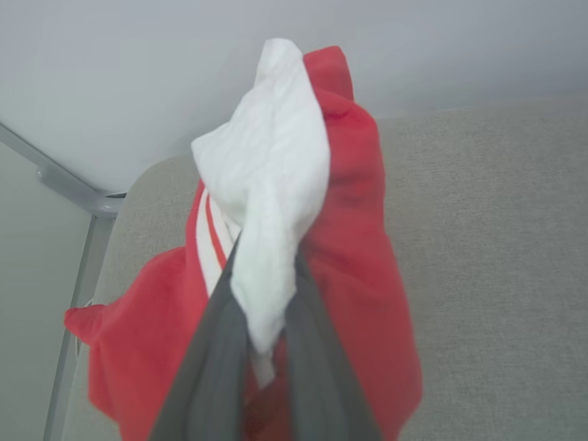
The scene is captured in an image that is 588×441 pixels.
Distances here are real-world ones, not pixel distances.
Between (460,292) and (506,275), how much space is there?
3.8 centimetres

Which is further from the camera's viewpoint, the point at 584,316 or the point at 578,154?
the point at 578,154

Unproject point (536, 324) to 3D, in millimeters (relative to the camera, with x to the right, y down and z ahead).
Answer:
(173, 75, 219)

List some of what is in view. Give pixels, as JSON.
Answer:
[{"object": "garment", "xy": [357, 244]}]

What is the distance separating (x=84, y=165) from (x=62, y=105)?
0.638ft

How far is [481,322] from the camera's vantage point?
8.89 inches

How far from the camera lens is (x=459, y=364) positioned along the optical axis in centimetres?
21.7

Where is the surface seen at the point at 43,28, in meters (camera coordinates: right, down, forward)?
(-0.353, -0.272, 0.377)

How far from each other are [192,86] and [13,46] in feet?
0.884

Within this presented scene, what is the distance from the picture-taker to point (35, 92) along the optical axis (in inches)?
18.67

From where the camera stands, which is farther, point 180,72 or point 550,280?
point 180,72

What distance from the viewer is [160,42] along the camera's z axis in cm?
40.3

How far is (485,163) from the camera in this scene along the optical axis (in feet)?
0.948

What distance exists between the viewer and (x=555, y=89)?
47.1 cm

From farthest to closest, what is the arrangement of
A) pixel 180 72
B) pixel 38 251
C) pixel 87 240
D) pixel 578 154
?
pixel 87 240
pixel 38 251
pixel 180 72
pixel 578 154

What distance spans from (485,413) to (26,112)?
779 millimetres

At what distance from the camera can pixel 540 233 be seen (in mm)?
248

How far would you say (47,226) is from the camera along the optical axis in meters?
0.591
